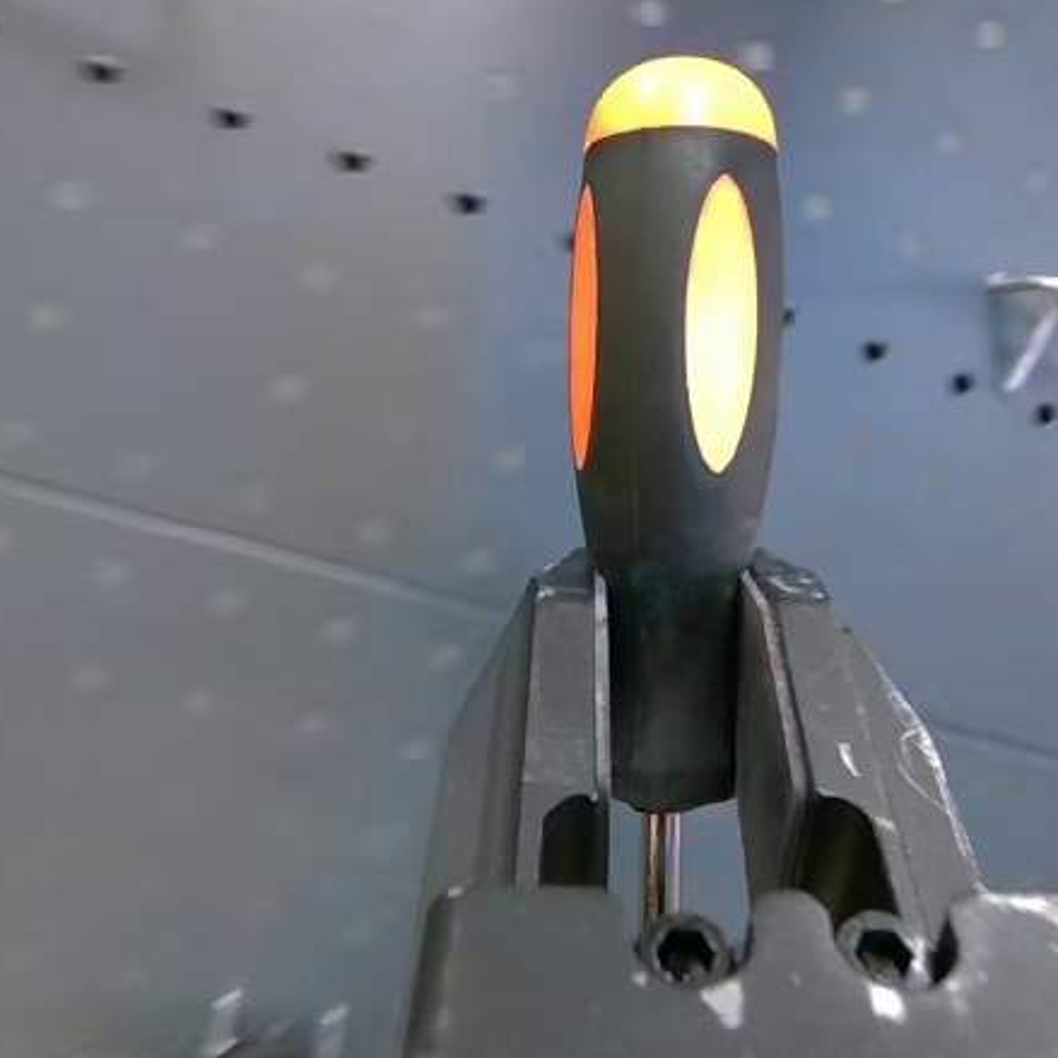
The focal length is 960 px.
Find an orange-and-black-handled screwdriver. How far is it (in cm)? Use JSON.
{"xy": [680, 239], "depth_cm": 10.4}
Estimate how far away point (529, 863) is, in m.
0.074
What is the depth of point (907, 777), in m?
0.082
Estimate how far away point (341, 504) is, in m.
0.212
